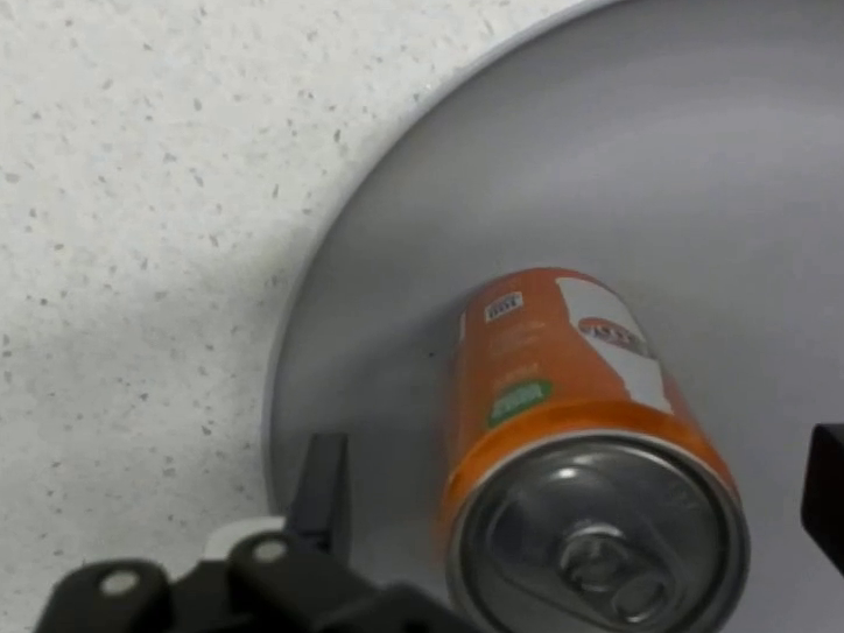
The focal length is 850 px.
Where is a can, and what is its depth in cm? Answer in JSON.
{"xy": [589, 524], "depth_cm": 15.0}
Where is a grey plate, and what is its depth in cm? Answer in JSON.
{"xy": [796, 141], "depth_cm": 22.5}
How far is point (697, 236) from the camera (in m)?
0.235
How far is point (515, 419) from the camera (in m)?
0.153
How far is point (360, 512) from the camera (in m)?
0.266
